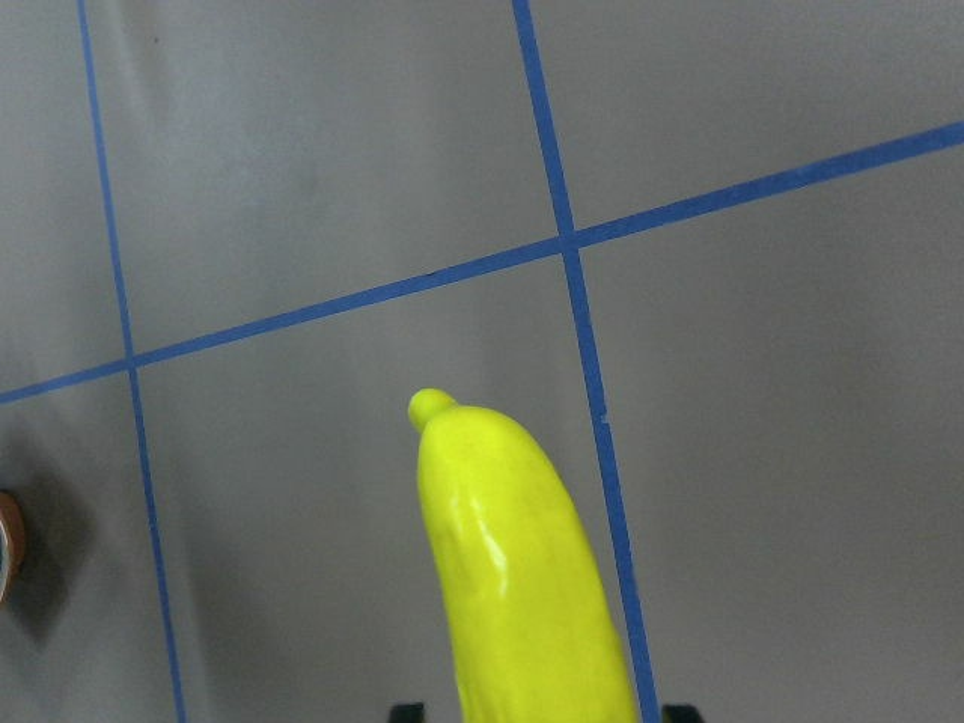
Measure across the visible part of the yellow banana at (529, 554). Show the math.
Physical size ≈ 3.4 cm
Edge pixels: (439, 573), (588, 543)
Size in the image = √((588 - 439)² + (573 - 543)²) = 152 px
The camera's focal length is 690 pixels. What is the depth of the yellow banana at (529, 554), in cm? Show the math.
Distance = focal length × physical size / size in the image = 690 × 3.4 / 152 = 15.4 cm
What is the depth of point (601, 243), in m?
0.392
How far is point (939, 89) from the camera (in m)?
0.315
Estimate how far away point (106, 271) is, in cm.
60.1
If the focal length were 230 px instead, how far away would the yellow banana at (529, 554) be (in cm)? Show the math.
Distance = focal length × physical size / size in the image = 230 × 3.4 / 152 = 5.1 cm
